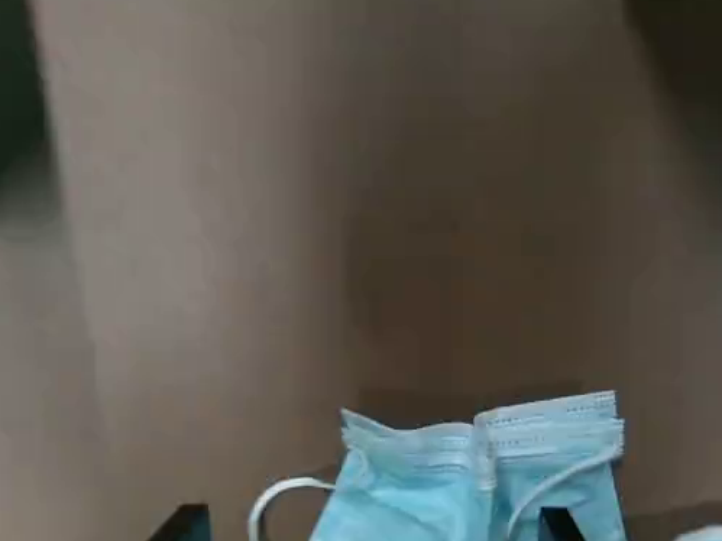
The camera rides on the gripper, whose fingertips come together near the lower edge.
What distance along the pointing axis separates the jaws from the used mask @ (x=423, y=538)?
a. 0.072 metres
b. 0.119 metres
a. 0.072 metres
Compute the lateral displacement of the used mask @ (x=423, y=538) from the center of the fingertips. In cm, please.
1.3 centimetres to the right
